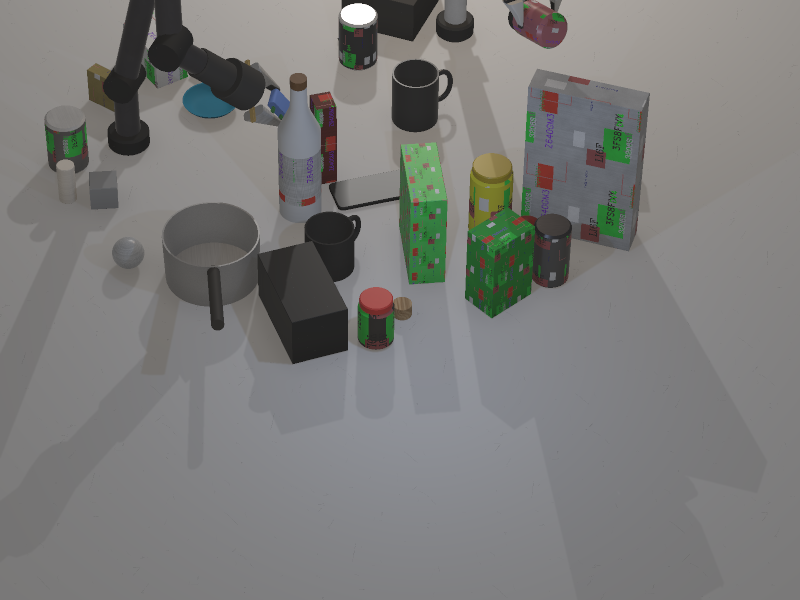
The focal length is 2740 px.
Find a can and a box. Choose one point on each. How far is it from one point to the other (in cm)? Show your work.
Can: pixel (358, 36), depth ≈ 516.9 cm
Box: pixel (328, 133), depth ≈ 490.8 cm
Offset in the image plane ≈ 20.5 cm
Depth offset = 516.9 − 490.8 = 26.1 cm
Total distance = √(offset in the image plane² + depth offset²) = √(20.5² + 26.1²) = 33.2 cm
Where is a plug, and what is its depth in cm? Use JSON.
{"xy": [278, 103], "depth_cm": 486.6}
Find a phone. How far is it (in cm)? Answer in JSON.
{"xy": [366, 190], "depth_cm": 496.3}
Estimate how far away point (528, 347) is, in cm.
468.2
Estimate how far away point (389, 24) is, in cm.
529.1
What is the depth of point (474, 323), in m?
4.723
